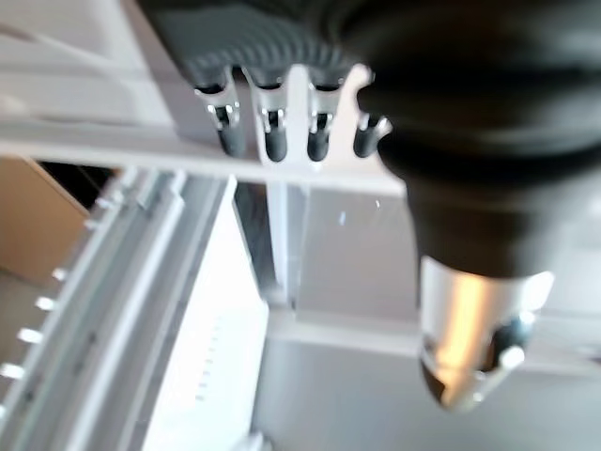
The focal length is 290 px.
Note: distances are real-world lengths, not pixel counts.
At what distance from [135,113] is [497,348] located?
24.8 cm

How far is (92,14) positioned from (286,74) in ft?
0.474

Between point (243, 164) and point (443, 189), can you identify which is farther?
point (243, 164)

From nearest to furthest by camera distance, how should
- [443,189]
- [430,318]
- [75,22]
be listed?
[443,189], [430,318], [75,22]

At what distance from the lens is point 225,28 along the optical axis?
2.63 inches

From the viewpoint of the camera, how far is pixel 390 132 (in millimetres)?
64

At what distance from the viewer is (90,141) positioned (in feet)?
0.717

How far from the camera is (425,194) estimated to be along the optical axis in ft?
0.197

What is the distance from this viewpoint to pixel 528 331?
6.9cm

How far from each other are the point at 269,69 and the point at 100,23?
0.156 metres

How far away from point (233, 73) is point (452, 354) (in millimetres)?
179

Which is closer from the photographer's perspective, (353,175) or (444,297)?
(444,297)

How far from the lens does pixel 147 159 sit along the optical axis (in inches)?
8.50

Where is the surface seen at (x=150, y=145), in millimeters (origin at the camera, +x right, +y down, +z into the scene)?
(-115, -72, 217)

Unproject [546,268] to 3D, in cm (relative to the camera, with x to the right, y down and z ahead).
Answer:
(4.8, 0.5, 5.9)

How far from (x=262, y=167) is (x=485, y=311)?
17.7 cm

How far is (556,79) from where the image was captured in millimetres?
43

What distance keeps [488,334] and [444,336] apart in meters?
0.010

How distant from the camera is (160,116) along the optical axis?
0.210 meters

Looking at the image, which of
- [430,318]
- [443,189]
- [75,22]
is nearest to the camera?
[443,189]

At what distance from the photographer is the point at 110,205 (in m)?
0.301

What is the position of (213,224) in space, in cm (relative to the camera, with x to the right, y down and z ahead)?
(-9.5, -1.9, 29.9)

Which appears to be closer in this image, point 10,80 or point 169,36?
point 169,36
